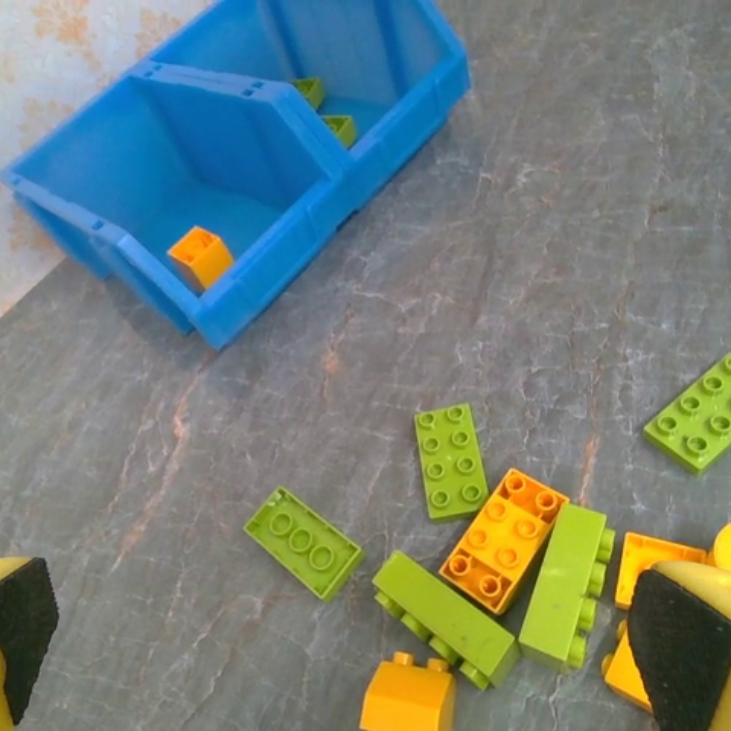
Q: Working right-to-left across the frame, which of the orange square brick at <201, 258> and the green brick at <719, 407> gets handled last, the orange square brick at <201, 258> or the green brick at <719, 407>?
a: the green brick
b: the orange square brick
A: b
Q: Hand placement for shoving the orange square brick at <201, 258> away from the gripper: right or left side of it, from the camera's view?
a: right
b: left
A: a
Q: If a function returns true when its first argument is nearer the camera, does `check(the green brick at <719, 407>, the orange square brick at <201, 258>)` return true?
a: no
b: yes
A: b
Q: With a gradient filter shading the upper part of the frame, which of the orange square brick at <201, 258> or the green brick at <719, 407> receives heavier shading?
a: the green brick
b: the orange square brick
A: b
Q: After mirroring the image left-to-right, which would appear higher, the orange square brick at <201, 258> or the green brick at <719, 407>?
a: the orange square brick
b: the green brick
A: a
